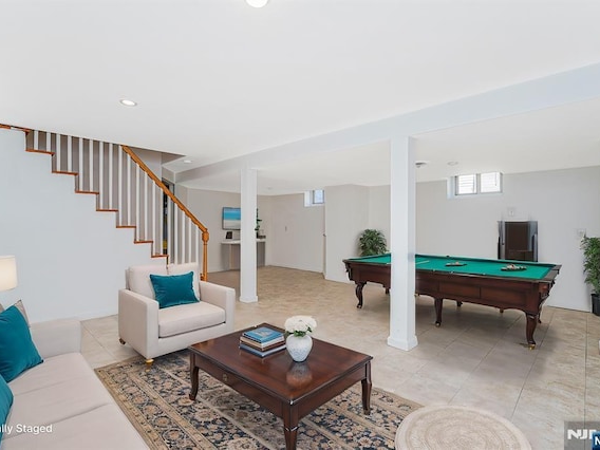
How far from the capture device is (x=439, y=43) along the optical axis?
2.23 metres

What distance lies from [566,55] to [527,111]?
19.4 inches

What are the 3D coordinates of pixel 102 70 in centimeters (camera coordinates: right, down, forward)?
(-156, -123, 259)

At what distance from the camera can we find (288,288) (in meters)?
6.75

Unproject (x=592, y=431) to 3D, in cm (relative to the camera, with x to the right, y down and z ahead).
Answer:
(190, 134, 218)

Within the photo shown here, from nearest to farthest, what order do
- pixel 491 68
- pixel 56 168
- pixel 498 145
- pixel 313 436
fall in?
pixel 313 436 → pixel 491 68 → pixel 498 145 → pixel 56 168

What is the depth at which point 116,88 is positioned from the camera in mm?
2925

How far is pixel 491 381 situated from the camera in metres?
2.85

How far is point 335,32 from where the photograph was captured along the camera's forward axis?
210 centimetres

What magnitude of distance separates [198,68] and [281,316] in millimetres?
3395

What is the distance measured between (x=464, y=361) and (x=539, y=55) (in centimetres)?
270

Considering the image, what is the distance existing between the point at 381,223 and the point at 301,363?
5888 mm

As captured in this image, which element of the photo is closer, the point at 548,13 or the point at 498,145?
the point at 548,13

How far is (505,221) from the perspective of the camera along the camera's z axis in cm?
595

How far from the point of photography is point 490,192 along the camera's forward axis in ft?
20.5

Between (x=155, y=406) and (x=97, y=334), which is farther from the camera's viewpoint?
(x=97, y=334)

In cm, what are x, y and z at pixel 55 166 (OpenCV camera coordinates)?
(-343, -82, 456)

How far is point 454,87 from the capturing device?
2907 millimetres

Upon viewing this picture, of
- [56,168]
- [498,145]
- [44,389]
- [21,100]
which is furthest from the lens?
[56,168]

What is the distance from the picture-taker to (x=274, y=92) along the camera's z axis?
9.94 ft

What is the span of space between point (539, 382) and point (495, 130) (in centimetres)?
231

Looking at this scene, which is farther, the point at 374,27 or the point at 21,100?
the point at 21,100

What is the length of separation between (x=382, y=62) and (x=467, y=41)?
562 mm
